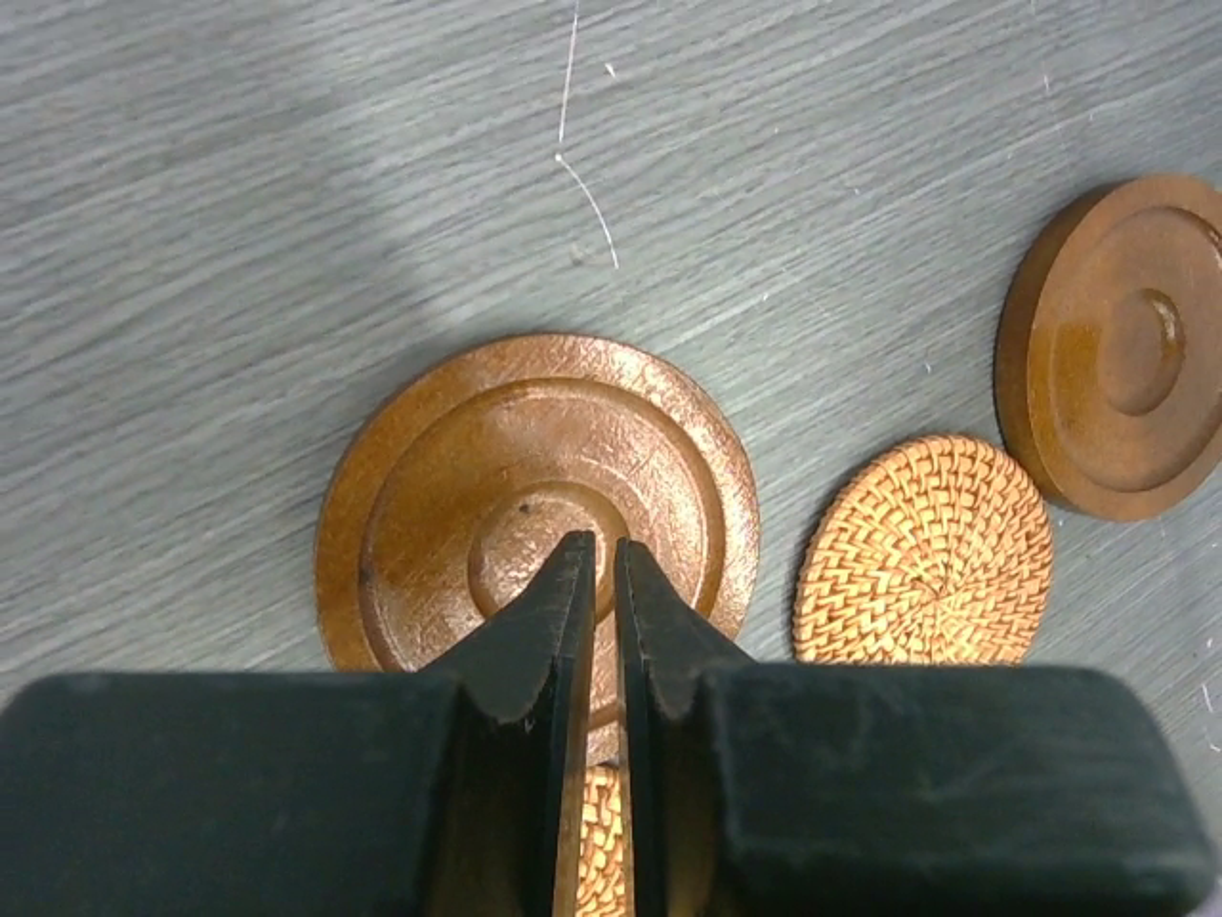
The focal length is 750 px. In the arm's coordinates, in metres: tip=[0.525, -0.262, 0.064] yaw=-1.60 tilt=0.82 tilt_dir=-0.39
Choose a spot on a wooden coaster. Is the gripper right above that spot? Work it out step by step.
Wooden coaster: at (1110, 339)
Spot straight below the gripper: (560, 520)
Gap right in the image ≈ 0.181 m
Gap up in the image ≈ 0.046 m
Image right, in the arm's axes = (cos(yaw), sin(yaw)) = (cos(-1.60), sin(-1.60)) = (-0.029, -1.000)
Image up, in the arm's axes = (-sin(yaw), cos(yaw)) = (1.000, -0.029)
Move = gap right × image right + gap up × image up = 0.181 × (-0.029, -1.000) + 0.046 × (1.000, -0.029) = (0.041, -0.182) m
New position = tip + move = (0.525, -0.262) + (0.041, -0.182) = (0.566, -0.444) m
Distance to move = √(0.041² + (-0.182)²) = 0.187 m
Lined up (within 0.02 m)? 0.187 ≥ 0.02, so no
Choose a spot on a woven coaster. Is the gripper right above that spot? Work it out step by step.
Woven coaster: at (927, 568)
Spot straight below the gripper: (560, 520)
Gap right in the image ≈ 0.118 m
Gap up in the image ≈ -0.024 m
Image right, in the arm's axes = (cos(yaw), sin(yaw)) = (cos(-1.60), sin(-1.60)) = (-0.029, -1.000)
Image up, in the arm's axes = (-sin(yaw), cos(yaw)) = (1.000, -0.029)
Move = gap right × image right + gap up × image up = 0.118 × (-0.029, -1.000) + (-0.024) × (1.000, -0.029) = (-0.027, -0.117) m
New position = tip + move = (0.525, -0.262) + (-0.027, -0.117) = (0.498, -0.379) m
Distance to move = √((-0.027)² + (-0.117)²) = 0.120 m
Lined up (within 0.02 m)? 0.120 ≥ 0.02, so no
